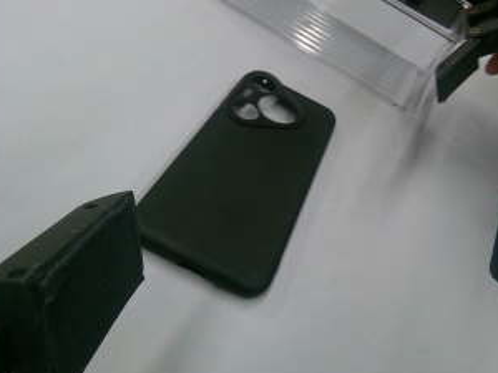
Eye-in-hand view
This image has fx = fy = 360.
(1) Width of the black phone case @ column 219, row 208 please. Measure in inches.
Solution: I'd estimate 3.0 inches.
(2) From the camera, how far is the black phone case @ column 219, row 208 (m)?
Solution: Looks like 0.194 meters.
